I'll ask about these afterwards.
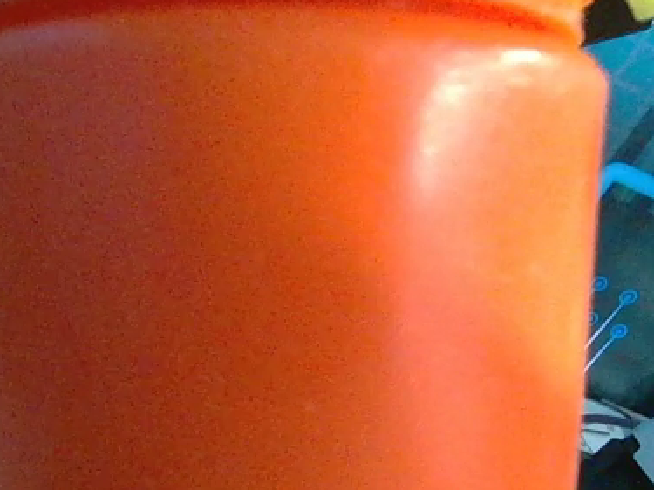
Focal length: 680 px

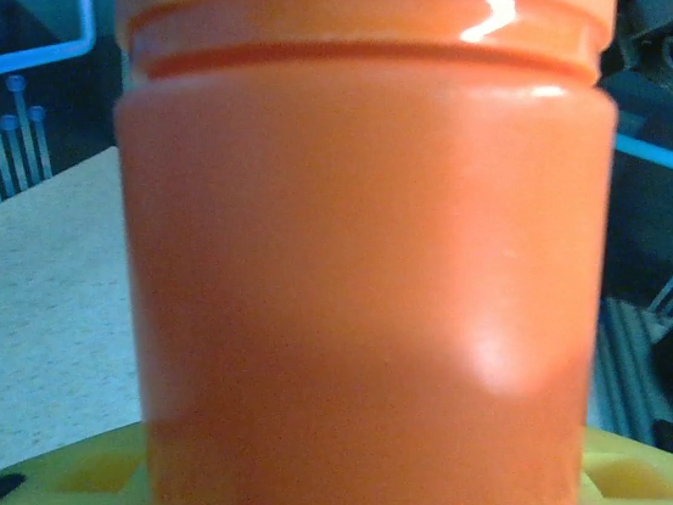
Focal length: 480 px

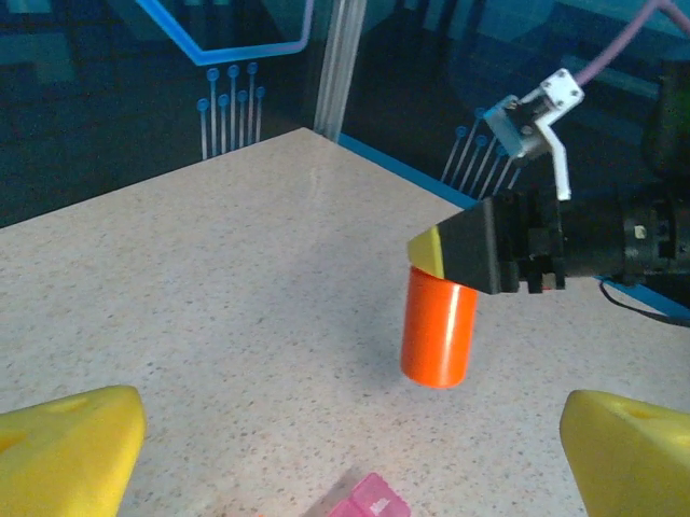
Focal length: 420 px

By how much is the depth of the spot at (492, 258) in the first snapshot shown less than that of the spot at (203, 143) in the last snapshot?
57.2 cm

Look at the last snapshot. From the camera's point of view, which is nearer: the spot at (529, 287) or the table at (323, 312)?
the spot at (529, 287)

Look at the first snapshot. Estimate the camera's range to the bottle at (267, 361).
4.4 cm

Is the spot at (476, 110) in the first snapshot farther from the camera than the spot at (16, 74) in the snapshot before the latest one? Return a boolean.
false

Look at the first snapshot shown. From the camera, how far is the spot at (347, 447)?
4.5 cm

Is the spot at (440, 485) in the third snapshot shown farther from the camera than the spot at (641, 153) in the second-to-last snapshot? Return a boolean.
false

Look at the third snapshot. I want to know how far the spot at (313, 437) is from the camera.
34.1 cm

